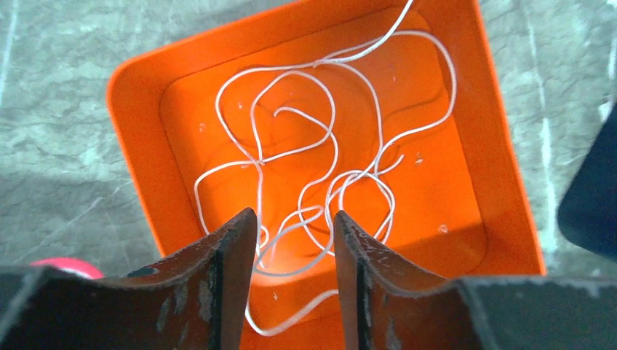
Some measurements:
<question>The orange tray at (x=137, y=145): left or right of the hand?
(A) left (B) right</question>
<answer>A</answer>
<question>Tell me the along-axis distance from the gripper's tips to the orange tray at (x=137, y=145).
(A) 0.052 m (B) 0.035 m</question>
<answer>B</answer>
